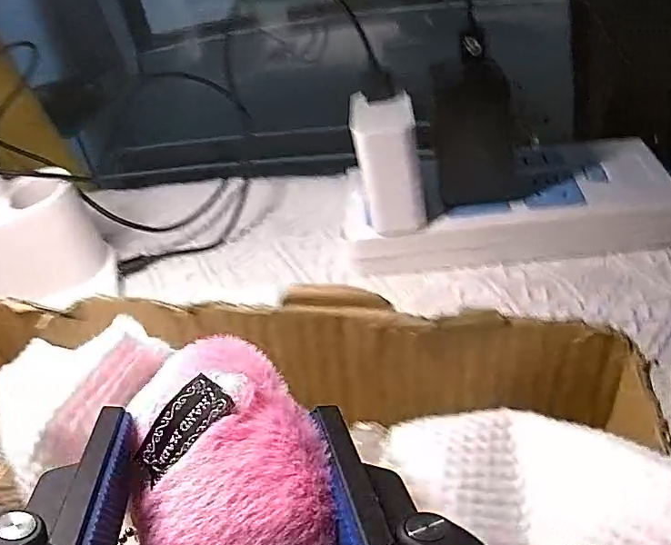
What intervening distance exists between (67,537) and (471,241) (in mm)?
238

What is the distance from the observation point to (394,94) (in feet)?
0.867

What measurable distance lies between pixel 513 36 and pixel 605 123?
0.095 meters

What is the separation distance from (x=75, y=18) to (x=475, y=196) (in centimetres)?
34.0

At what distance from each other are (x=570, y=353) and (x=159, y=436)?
119 mm

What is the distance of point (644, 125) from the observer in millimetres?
355

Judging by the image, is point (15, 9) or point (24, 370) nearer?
point (24, 370)

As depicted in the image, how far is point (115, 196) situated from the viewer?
39.9cm

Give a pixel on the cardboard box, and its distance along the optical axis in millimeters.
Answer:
(497, 351), 164 millimeters

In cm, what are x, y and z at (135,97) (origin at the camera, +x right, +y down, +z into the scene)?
(-15.8, -14.4, 41.9)

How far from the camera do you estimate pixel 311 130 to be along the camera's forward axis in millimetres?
427

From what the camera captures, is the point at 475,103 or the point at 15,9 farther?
the point at 15,9

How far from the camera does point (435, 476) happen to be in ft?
0.441

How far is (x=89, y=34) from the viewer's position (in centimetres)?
39.4

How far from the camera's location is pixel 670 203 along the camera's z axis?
25.9cm

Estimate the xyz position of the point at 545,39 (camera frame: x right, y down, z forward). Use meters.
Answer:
(0.168, -0.174, 0.384)

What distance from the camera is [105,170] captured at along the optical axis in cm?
42.8

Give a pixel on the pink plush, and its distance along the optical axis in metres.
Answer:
(236, 498), 0.088 metres

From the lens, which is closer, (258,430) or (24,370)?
(258,430)
